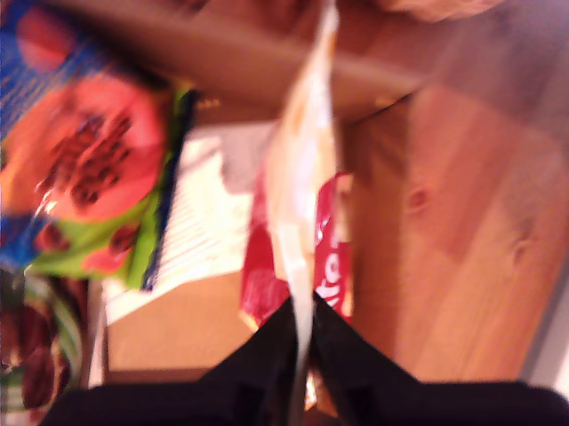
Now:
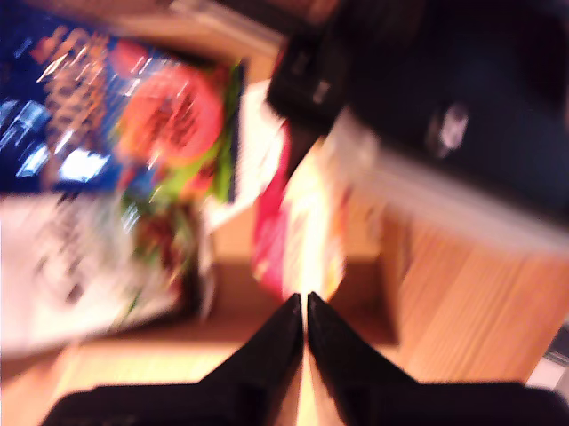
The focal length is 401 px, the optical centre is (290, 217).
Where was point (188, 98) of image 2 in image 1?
[120, 129]
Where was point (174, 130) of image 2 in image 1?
[85, 175]
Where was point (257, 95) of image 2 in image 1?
[202, 142]
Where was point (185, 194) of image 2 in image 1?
[80, 274]
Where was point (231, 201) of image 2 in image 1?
[149, 285]
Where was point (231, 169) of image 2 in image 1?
[155, 239]
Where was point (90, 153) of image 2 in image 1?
out of view
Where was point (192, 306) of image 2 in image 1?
out of view
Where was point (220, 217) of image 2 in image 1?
[126, 307]
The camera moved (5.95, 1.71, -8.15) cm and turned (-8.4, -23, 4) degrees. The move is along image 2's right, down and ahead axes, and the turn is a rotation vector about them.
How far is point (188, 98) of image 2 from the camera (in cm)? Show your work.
In image 1: (120, 129)
Lens distortion: small
With the camera's turn undone = (120, 129) rotated by (8.4, 23, -4) degrees = (280, 81)
Disparity in x = 280 − 188 = 92 px
Pixels from centre = 280 − 290 = -10 px
Depth = (focal length × move right − pixels from centre × move ahead) / disparity = (401 × 5.95 − (-10) × (-8.15)) / 92 = (2385.95 − 81.5) / 92 = 2304.45 / 92 = 25.0 cm
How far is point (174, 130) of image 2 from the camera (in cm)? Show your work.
In image 1: (85, 175)
Lens distortion: small
With the camera's turn undone = (85, 175) rotated by (8.4, 23, -4) degrees = (255, 130)
Disparity in x = 255 − 174 = 81 px
Pixels from centre = 255 − 290 = -35 px
Depth = (focal length × move right − pixels from centre × move ahead) / disparity = (401 × 5.95 − (-35) × (-8.15)) / 81 = (2385.95 − 285.25) / 81 = 2100.7 / 81 = 25.9 cm
